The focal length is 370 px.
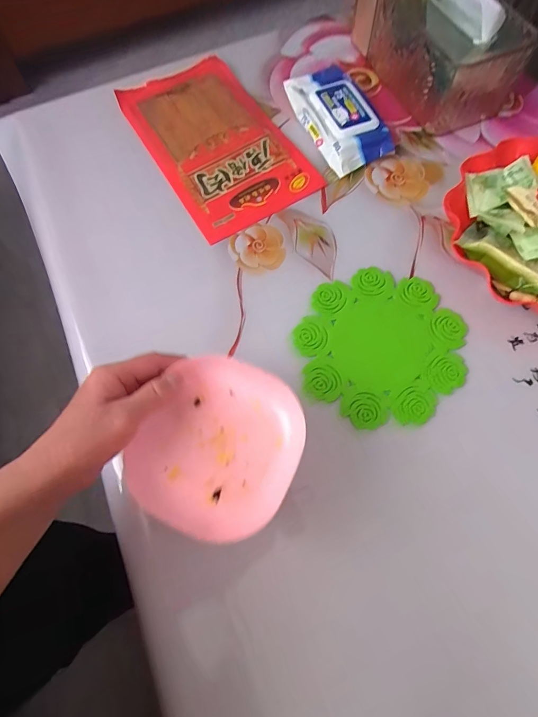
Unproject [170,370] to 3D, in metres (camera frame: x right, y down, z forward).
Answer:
(-0.079, 0.010, 0.303)

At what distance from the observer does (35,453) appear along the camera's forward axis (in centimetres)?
25.7

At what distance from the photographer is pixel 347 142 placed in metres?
0.466

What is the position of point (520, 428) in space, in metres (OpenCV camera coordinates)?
(0.241, 0.067, 0.360)

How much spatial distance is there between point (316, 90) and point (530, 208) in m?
0.313

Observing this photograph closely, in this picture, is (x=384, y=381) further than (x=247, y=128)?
No

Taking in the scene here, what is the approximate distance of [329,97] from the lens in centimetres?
49.6

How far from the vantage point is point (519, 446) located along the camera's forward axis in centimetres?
35.3

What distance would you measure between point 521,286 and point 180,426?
354 mm

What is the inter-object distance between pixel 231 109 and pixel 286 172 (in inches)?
5.26

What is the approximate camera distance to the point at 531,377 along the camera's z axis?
14.89 inches

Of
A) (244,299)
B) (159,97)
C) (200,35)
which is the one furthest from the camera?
(200,35)

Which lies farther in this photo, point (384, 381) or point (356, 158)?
point (356, 158)

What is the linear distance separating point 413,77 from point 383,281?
0.293 m

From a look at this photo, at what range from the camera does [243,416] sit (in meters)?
0.308

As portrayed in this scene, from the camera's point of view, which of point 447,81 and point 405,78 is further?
point 405,78

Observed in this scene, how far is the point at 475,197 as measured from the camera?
42.6 centimetres

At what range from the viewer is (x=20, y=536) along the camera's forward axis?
254 millimetres

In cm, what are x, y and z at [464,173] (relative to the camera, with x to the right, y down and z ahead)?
(22.1, -20.9, 42.4)

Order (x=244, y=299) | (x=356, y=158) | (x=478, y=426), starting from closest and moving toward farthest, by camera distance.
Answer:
(x=478, y=426)
(x=244, y=299)
(x=356, y=158)

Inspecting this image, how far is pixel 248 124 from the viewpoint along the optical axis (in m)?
0.505

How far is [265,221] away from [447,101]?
0.272m
